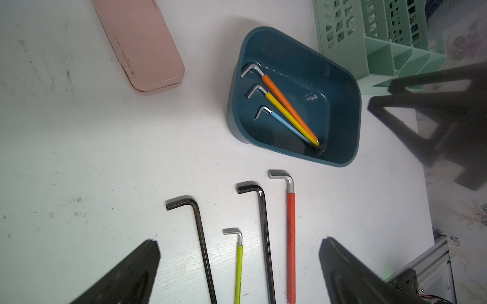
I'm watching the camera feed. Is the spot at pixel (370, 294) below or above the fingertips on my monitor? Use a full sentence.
The spot at pixel (370, 294) appears below the fingertips in the picture.
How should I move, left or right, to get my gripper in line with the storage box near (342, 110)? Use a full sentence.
To reach the storage box near (342, 110), the hand has to go right.
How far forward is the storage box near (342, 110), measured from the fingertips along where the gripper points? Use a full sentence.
In the gripper's forward direction, the gap from the tips to the storage box near (342, 110) measures 274 mm.
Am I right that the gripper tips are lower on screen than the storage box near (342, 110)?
Yes.
